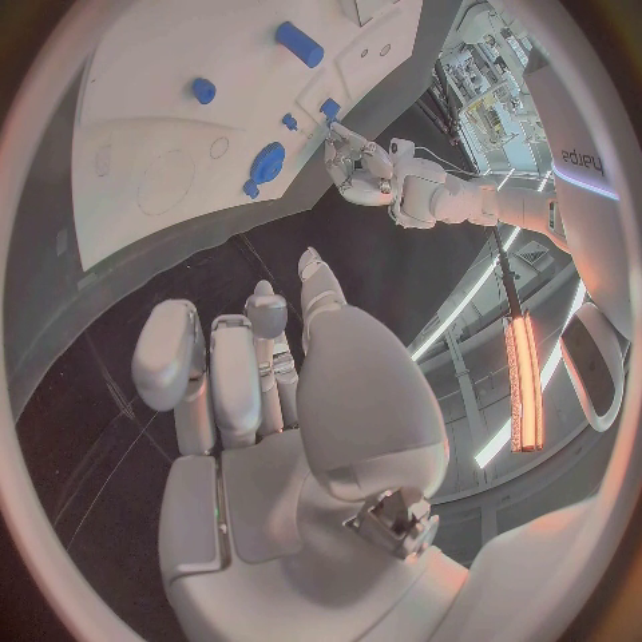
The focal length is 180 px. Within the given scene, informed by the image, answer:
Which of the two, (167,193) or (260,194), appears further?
(260,194)

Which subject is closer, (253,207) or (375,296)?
(253,207)

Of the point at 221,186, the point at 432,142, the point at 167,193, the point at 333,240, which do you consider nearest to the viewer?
the point at 167,193

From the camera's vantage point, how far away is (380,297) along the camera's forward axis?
40.19 inches

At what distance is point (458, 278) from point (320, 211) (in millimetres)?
952

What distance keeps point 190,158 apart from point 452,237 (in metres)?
1.231

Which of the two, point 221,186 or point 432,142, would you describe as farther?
point 432,142

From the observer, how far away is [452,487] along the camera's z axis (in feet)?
5.180

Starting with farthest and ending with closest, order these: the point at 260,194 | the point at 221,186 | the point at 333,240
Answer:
the point at 333,240 → the point at 260,194 → the point at 221,186

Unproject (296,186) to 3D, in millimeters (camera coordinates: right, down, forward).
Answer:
(-51, -301, 451)

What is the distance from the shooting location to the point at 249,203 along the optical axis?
0.321 meters

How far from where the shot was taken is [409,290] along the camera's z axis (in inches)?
39.71

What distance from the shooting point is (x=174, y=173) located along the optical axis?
0.119m

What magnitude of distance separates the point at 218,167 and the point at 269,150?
79mm

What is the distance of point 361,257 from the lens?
36.80 inches

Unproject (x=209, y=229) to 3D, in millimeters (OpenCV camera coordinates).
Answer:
(-182, -127, 266)

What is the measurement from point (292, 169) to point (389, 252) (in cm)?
74.8

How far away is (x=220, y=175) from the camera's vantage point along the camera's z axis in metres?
0.180

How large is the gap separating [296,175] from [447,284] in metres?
1.100

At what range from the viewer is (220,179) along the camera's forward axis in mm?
186

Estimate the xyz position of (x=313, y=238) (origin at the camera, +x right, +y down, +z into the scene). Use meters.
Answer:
(-0.005, -0.343, 0.905)

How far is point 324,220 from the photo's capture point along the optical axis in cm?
86.5

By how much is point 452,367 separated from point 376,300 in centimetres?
228.8
